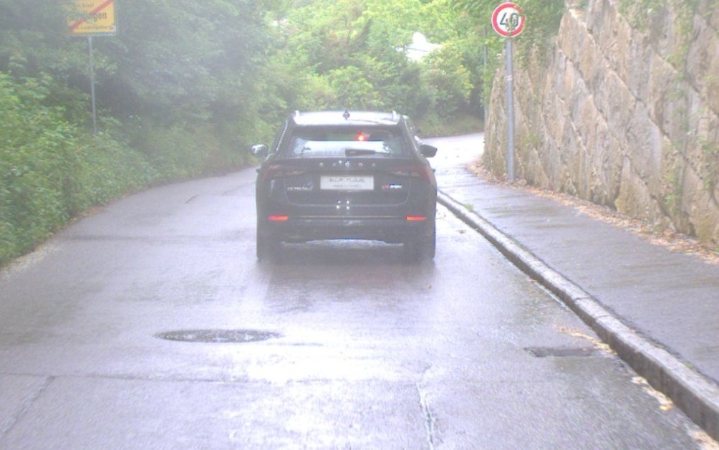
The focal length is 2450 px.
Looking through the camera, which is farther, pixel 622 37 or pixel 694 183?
pixel 622 37

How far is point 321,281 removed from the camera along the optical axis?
2265 centimetres

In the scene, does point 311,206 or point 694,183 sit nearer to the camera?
point 311,206

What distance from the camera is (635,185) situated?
2882 cm

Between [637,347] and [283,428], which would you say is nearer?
[283,428]

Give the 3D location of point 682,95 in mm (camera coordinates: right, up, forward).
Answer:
(3382, 1341, 25591)

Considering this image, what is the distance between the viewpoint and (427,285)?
2109cm

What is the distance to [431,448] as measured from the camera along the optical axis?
11316 millimetres

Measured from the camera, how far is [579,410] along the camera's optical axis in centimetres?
1292

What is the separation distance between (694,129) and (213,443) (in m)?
14.3

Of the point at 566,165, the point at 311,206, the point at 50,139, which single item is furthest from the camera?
the point at 566,165

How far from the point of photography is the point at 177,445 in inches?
454

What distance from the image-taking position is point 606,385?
553 inches

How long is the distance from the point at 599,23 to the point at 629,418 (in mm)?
23982

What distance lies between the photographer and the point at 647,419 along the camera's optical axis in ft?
41.2

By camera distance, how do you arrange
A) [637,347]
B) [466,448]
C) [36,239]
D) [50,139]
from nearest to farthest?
[466,448], [637,347], [36,239], [50,139]

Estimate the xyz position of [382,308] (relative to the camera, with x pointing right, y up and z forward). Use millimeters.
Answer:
(173, -633, 18809)

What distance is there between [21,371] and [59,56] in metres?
21.2

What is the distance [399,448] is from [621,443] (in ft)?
3.46

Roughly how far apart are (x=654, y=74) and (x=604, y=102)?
5.55m

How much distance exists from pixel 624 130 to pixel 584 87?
20.6ft

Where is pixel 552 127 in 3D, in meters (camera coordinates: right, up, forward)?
(3.31, 1.66, 42.04)

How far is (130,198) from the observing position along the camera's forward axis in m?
37.7
